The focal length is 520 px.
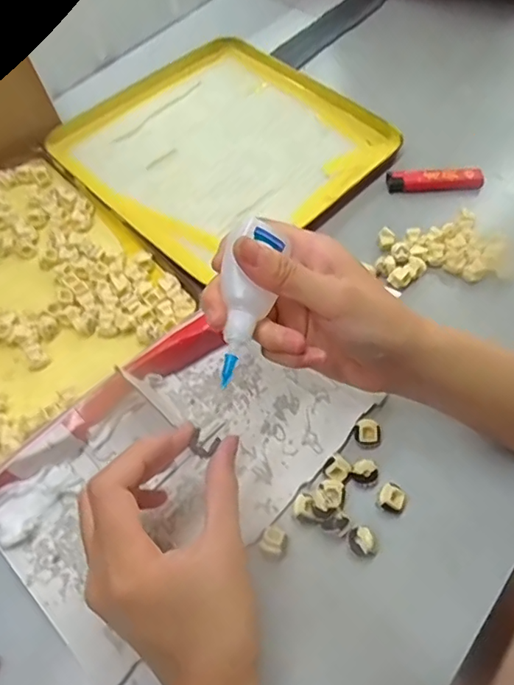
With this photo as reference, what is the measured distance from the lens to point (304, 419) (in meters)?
0.341

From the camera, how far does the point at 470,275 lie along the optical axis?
0.393 meters

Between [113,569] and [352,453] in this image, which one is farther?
[352,453]

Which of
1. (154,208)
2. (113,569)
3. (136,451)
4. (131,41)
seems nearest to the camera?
(113,569)

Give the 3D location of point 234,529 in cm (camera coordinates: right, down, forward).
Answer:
(-1.1, 9.0, 25.1)

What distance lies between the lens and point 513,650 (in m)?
0.412

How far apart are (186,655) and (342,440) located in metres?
0.157

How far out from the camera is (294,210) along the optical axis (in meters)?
0.437

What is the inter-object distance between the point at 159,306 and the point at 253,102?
0.256 metres

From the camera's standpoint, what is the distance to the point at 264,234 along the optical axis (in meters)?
0.276

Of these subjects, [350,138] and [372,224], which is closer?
[372,224]

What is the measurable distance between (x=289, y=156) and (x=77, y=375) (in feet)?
0.880

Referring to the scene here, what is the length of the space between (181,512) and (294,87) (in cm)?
41.0

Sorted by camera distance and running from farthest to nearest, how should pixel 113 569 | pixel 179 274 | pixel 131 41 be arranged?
pixel 131 41 > pixel 179 274 > pixel 113 569

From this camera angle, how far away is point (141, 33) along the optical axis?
55.5 cm

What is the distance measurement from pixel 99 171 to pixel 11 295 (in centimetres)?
13.4

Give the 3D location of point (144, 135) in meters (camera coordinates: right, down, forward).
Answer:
(-0.105, -0.193, 0.485)

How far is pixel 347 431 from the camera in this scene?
0.335 m

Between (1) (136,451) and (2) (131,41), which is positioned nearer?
(1) (136,451)

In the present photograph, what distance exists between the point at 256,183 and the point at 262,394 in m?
0.206

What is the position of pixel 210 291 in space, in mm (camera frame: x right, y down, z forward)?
(-24, -27, 271)

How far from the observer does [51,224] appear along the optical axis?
0.419 meters

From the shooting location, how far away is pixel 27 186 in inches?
17.21
